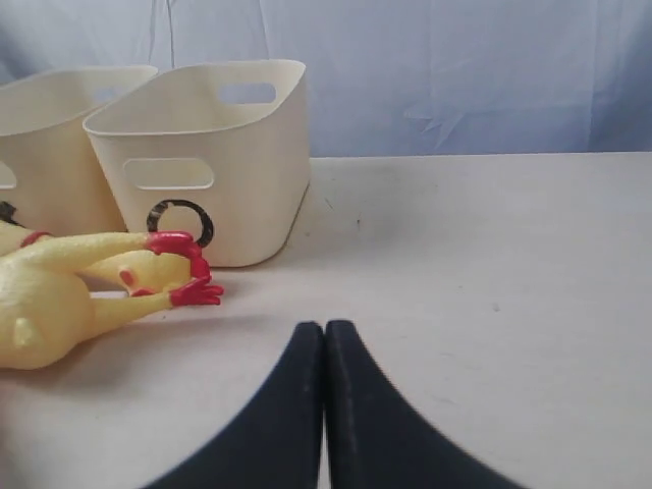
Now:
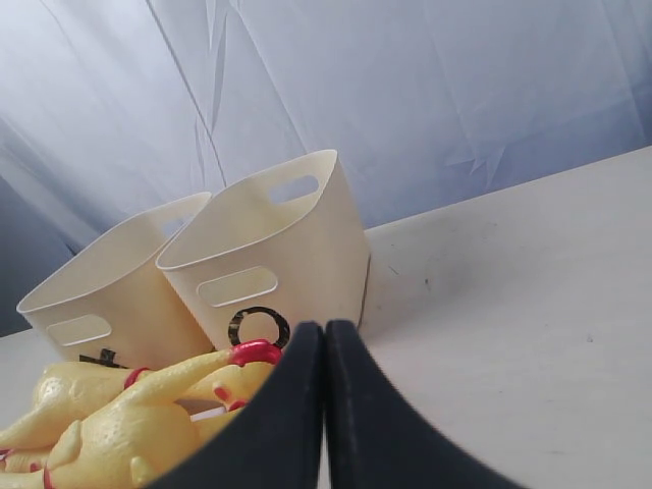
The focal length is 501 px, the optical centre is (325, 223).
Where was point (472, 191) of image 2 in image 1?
[419, 148]
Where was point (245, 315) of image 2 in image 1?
[169, 205]
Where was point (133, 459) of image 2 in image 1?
[19, 321]
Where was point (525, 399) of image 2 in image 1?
[423, 349]
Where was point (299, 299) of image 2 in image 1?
[231, 204]
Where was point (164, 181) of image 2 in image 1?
[105, 43]
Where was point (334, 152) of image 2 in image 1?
[302, 66]
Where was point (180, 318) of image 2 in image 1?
[96, 191]
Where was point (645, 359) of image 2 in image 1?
[539, 338]
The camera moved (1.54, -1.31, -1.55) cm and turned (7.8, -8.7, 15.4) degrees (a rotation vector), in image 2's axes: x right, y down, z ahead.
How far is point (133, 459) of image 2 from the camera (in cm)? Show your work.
In image 1: (19, 321)
Lens distortion: small
With the camera's turn undone = (19, 321) rotated by (-7.8, 8.7, -15.4) degrees = (147, 451)
Shift in x = 147 - 133 = 14 px
Pixels from centre = 147 - 325 = -178 px
Depth = (focal length × move right - pixels from centre × move ahead) / shift = (501 × 1.54 - (-178) × (-1.55)) / 14 = (771.54 - 275.9) / 14 = 495.64 / 14 = 35.4 cm
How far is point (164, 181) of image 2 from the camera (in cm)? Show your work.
In image 1: (105, 43)
Lens distortion: small
With the camera's turn undone = (105, 43) rotated by (-7.8, 8.7, -15.4) degrees = (168, 173)
Shift in y = 173 - 181 = -8 px, too small to triangulate
Estimated depth ≈ 94.6 cm
